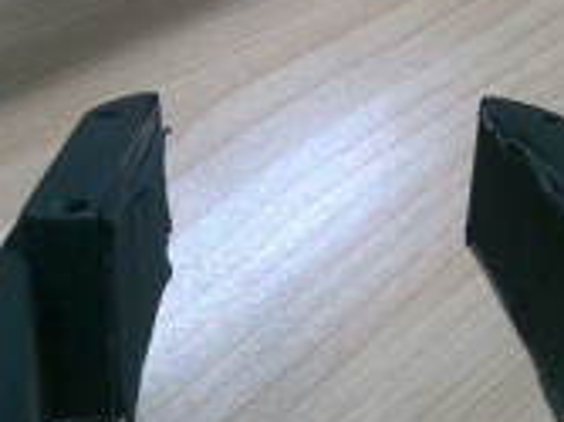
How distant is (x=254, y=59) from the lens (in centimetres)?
20.3

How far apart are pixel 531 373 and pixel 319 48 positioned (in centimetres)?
10.4

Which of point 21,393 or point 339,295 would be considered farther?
point 339,295

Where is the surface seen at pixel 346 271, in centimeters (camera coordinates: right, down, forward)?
(1.5, 1.4, 17.9)

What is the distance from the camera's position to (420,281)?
0.597 ft

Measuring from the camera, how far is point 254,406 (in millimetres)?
158

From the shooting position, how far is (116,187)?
0.279ft

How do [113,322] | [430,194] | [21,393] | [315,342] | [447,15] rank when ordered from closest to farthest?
[21,393]
[113,322]
[315,342]
[430,194]
[447,15]

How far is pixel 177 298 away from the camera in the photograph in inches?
6.52

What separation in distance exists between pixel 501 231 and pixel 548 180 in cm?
1.6

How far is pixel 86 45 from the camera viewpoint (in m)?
0.19

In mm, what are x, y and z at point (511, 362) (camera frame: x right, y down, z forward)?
(55, 36, 178)

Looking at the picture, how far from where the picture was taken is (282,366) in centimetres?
16.4

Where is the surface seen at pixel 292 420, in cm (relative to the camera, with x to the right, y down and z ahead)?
(0.2, 4.4, 15.9)

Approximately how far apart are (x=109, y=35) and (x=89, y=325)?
130mm

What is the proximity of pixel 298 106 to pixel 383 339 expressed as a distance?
67 mm

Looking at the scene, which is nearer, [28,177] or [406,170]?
[28,177]

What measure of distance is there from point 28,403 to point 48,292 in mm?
23

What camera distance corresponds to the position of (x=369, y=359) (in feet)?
0.56

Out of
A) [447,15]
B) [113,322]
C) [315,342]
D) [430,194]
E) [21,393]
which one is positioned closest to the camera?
[21,393]

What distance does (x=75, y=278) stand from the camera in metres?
0.08

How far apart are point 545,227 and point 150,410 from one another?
95mm

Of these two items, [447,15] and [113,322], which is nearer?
[113,322]
